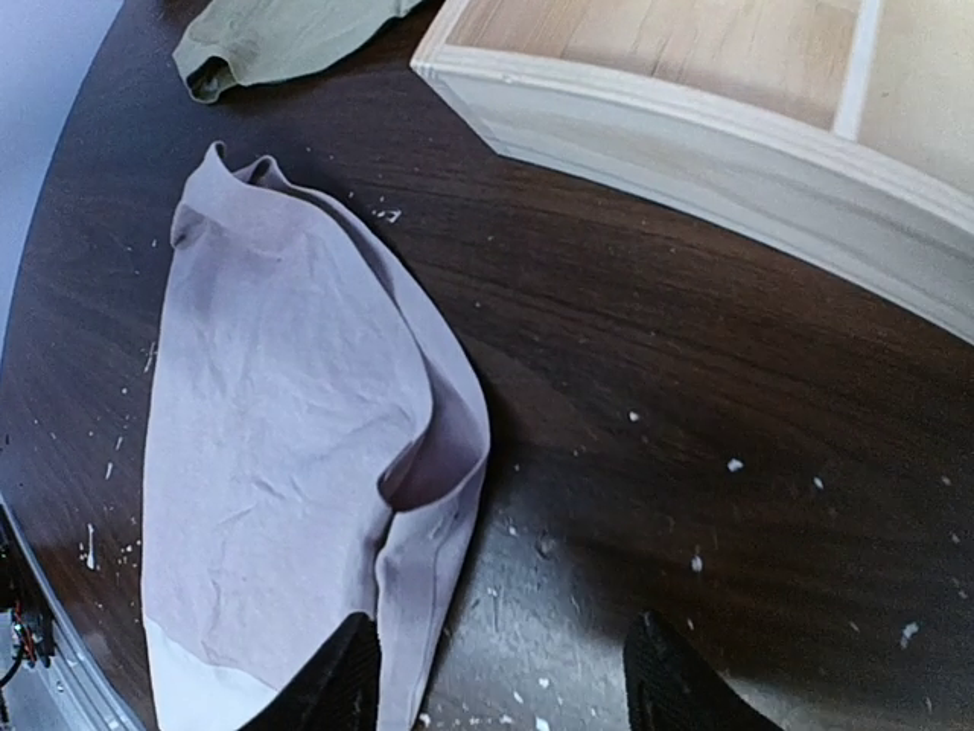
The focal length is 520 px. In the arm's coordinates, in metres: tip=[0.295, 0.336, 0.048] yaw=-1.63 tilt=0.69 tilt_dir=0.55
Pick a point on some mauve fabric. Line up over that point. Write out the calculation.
Mauve fabric: pixel (320, 434)
Spot straight below the gripper: (564, 588)
Offset right in the image ≈ -0.079 m
Offset up in the image ≈ 0.041 m
Image right, in the arm's axes = (cos(yaw), sin(yaw)) = (cos(-1.63), sin(-1.63)) = (-0.059, -0.998)
Image up, in the arm's axes = (-sin(yaw), cos(yaw)) = (0.998, -0.059)
Move = offset right × image right + offset up × image up = -0.079 × (-0.059, -0.998) + 0.041 × (0.998, -0.059) = (0.046, 0.076) m
Goal = tip + move = (0.295, 0.336) + (0.046, 0.076) = (0.341, 0.412) m
Distance to move = √(0.046² + 0.076²) = 0.089 m
Lined up already (within 0.02 m)? 0.089 ≥ 0.02, so no
